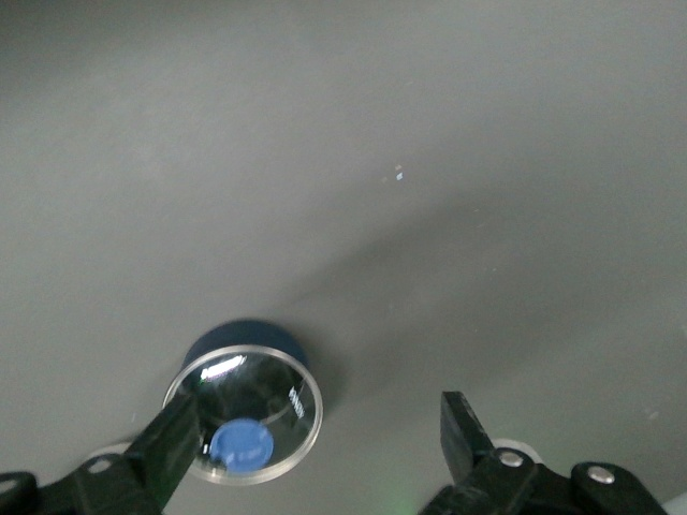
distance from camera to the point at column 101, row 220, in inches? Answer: 17.8 in
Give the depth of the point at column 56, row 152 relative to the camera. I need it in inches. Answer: 16.8 in
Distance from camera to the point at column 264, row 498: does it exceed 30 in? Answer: no
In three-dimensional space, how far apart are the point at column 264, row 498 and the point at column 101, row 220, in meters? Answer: 0.431 m
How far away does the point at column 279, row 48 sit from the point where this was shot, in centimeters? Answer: 43.7 cm
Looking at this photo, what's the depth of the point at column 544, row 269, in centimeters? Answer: 56.5 cm
